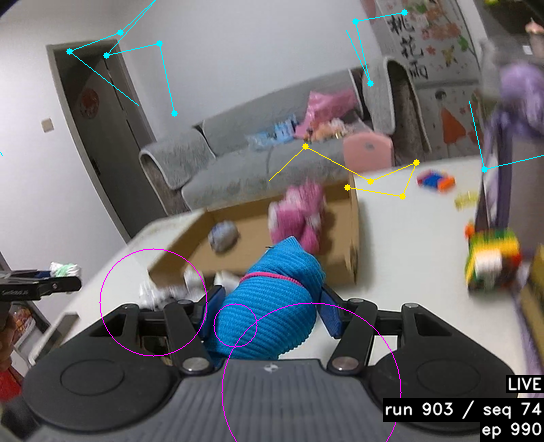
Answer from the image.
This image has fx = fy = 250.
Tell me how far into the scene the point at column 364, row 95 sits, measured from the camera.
Measured from the camera, the point at column 364, row 95 is 122 centimetres away.
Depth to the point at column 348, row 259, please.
In this image, the depth of the point at column 348, row 259 is roughly 25 centimetres.
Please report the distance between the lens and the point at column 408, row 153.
The camera sees the point at column 408, row 153 at a depth of 99 centimetres.
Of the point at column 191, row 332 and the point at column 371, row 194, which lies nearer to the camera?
Out of the point at column 191, row 332 and the point at column 371, row 194, closest to the camera is the point at column 191, row 332.
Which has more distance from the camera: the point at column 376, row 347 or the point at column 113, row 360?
Of the point at column 113, row 360 and the point at column 376, row 347, the camera is farther from the point at column 376, row 347.
